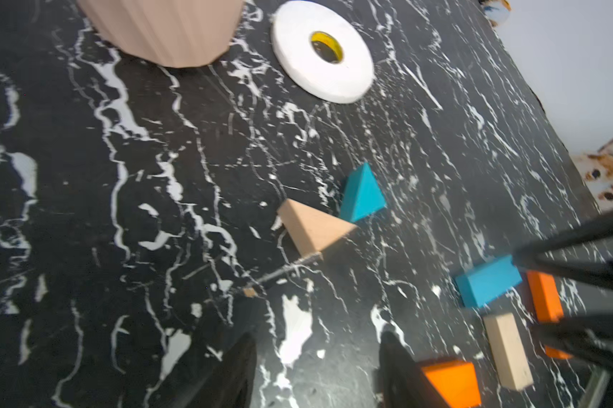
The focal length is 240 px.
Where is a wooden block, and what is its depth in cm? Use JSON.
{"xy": [511, 364], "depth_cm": 23.0}
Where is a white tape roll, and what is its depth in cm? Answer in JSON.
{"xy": [308, 25], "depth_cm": 26.2}
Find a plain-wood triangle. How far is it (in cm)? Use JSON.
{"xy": [315, 230], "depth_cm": 17.0}
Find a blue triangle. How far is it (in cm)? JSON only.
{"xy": [363, 198], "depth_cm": 19.6}
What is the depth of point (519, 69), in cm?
54.4
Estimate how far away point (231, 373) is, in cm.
7.4
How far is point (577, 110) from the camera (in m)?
0.489
